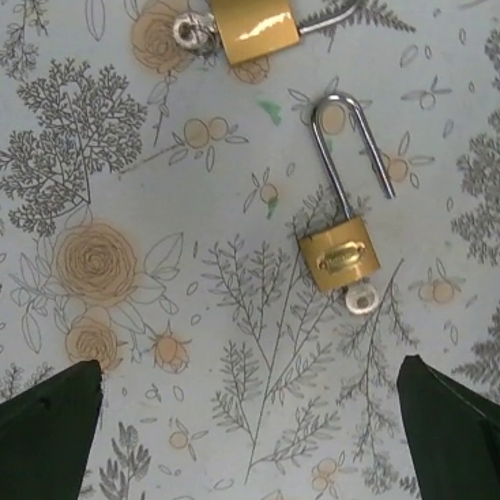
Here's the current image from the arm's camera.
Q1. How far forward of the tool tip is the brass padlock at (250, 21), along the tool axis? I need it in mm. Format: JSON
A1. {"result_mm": 141}

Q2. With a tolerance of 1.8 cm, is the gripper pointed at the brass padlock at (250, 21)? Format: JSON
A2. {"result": false}

